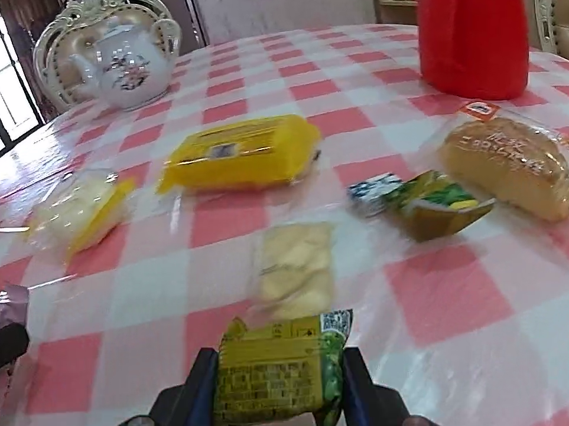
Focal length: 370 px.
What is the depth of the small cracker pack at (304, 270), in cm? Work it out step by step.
Physical size ≈ 3.8 cm
Edges: (257, 271), (332, 270)
Apparent size = √((332 - 257)² + (271 - 270)²) = 75 px
Depth = focal length × physical size / apparent size = 370 × 3.8 / 75 = 18.7 cm
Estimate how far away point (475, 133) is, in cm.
19.2
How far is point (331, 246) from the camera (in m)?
0.21
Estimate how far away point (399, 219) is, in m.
0.21
